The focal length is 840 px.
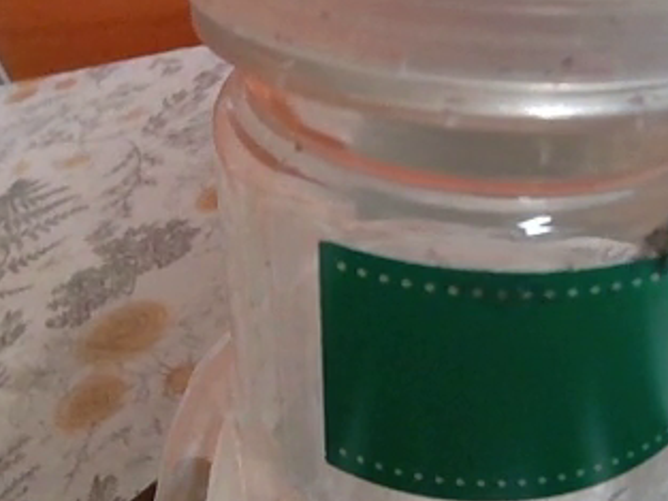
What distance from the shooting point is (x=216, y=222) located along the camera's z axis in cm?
42.8

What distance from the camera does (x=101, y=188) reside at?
1.647 feet

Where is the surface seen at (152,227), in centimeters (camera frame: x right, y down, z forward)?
(-9.2, -1.3, 44.5)

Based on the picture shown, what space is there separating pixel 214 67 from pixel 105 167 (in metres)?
0.138

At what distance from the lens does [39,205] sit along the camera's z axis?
508 mm

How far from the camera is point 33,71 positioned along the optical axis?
787mm

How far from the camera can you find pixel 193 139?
1.717ft

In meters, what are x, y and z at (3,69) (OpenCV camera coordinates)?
(-0.299, -0.166, 0.794)

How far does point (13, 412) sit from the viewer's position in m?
0.350

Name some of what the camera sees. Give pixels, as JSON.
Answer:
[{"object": "short clear bottle", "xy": [483, 348]}]

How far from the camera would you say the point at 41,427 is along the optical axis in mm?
336

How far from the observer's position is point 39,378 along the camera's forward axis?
36.4 centimetres
